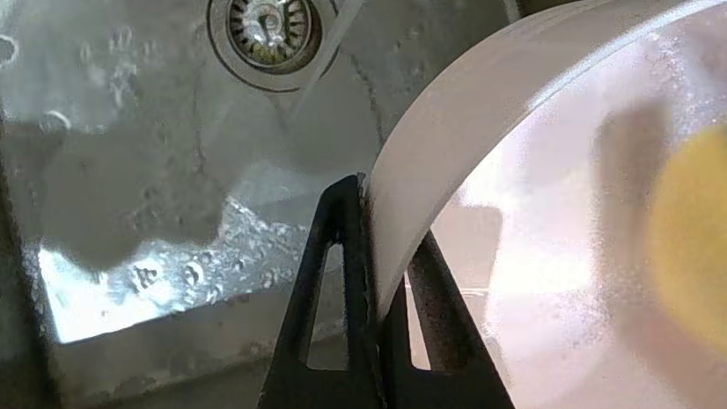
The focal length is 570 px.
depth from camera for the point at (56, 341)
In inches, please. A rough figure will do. Depth: 16in.
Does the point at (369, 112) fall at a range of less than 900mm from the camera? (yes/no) Yes.
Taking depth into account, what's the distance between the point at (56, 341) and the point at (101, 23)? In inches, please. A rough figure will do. Somewhere around 10in.
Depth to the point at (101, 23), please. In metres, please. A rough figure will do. Looks like 0.46m.
